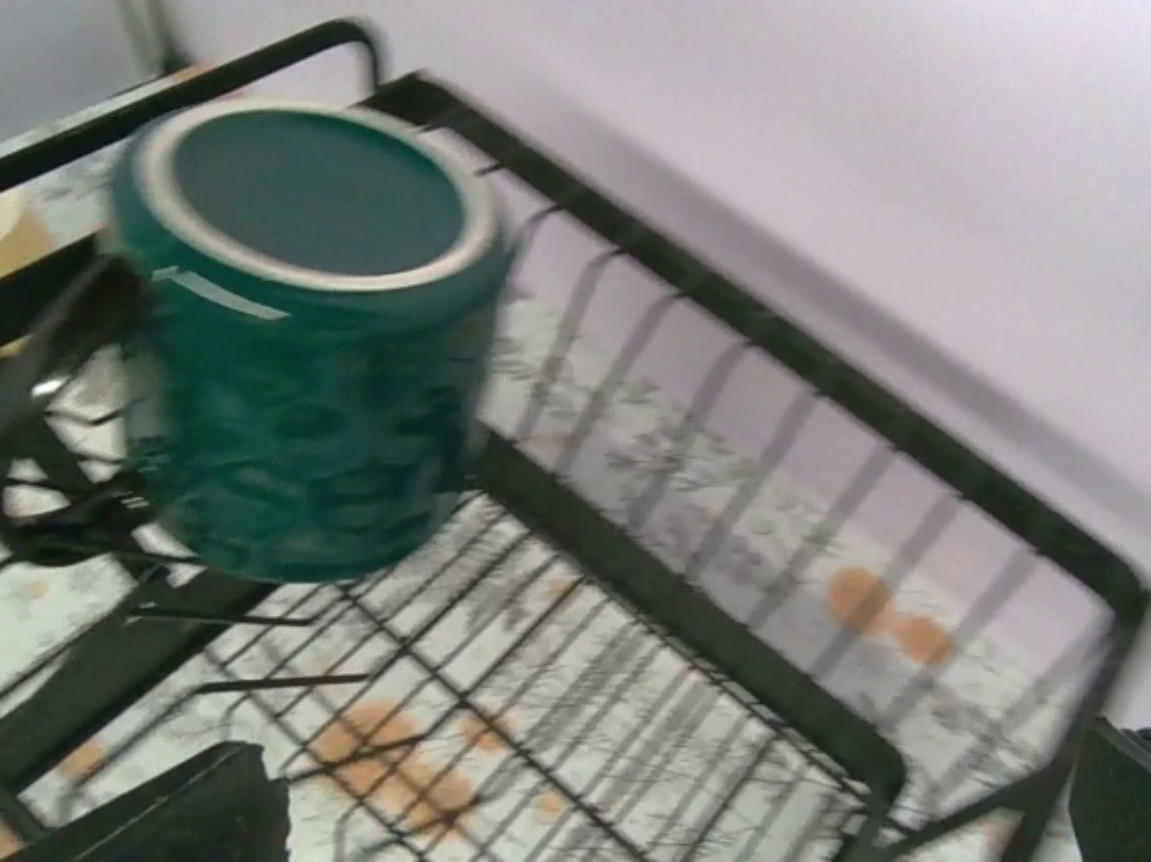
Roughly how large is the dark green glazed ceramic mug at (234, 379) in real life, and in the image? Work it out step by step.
Physical span ≈ 10.7 cm
Edges: (203, 559), (284, 104)
Apparent span = √((284 - 203)² + (559 - 104)²) = 462 px
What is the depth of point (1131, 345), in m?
0.327
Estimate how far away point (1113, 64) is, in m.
0.276
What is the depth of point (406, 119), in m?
0.270
